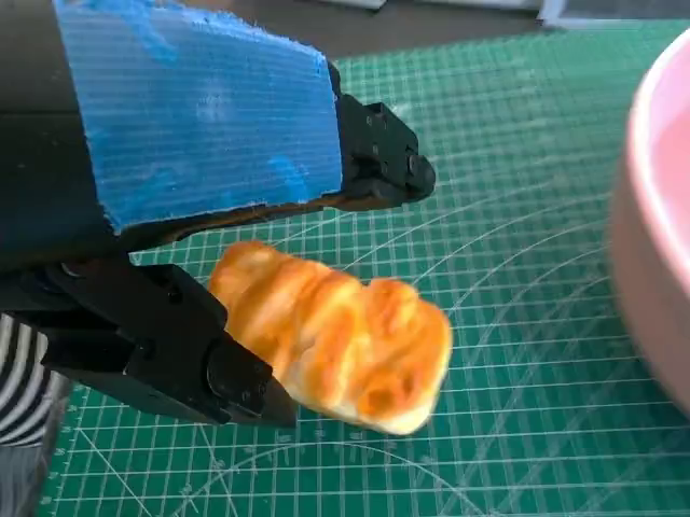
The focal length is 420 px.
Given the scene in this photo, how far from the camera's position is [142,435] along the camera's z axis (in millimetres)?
196

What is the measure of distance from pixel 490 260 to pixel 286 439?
0.133 m

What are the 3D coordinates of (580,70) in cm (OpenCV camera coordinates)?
(15.9, -12.8, 28.0)

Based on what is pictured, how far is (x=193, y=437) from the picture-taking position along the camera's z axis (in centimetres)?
19.3

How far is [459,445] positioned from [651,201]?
118mm

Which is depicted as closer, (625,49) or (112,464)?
(112,464)

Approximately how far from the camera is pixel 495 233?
22.7 cm

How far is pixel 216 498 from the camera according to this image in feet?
0.587

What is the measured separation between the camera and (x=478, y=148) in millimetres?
256

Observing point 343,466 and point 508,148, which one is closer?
point 343,466

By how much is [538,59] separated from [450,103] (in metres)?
0.075

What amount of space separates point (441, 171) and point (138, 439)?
213mm

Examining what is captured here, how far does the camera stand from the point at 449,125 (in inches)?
10.56

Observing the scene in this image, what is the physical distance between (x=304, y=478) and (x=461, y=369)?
84 mm

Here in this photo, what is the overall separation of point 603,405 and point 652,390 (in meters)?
0.022

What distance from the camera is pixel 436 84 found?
0.288 metres

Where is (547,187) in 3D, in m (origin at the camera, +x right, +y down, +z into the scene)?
(0.115, -0.041, 0.237)

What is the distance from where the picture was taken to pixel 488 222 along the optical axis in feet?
0.756

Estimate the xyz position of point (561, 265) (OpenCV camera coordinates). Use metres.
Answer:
(0.110, 0.002, 0.213)

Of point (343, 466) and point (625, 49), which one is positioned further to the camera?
point (625, 49)

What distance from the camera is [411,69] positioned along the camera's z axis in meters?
0.297
